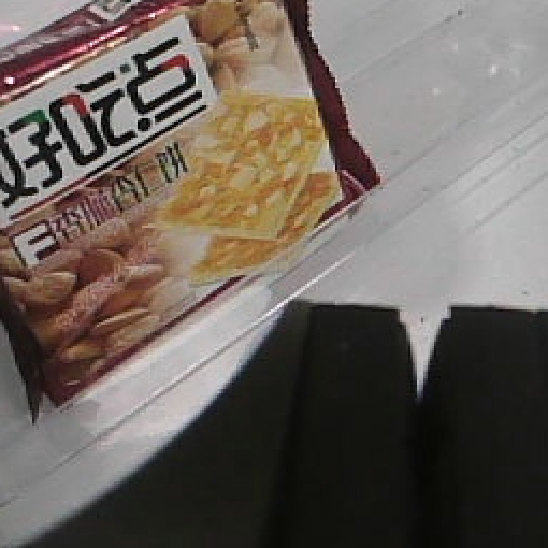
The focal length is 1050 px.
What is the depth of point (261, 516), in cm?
7.7
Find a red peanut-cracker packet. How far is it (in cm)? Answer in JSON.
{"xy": [149, 153], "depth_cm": 33.7}
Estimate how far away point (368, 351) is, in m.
0.104
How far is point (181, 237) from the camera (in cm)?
35.9
